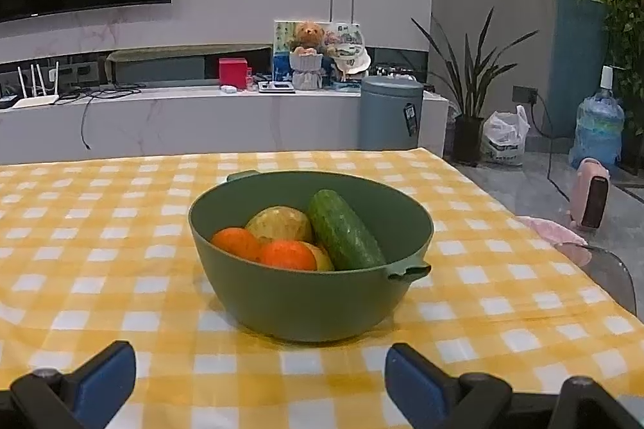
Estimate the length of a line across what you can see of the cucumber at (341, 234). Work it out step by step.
Physical span ≈ 3.9 cm
Edges: (323, 247), (362, 220)
Span in the image = √((362 − 323)² + (247 − 220)²) = 47 px
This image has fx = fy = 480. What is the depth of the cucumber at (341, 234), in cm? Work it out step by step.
Distance from the camera = focal length × physical span / span in the image = 480 × 3.9 / 47 = 39.8 cm
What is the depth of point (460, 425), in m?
0.071
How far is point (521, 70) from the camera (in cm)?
216.8
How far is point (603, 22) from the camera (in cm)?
202.5
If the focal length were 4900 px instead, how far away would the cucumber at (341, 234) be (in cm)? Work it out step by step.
Distance from the camera = focal length × physical span / span in the image = 4900 × 3.9 / 47 = 406.6 cm
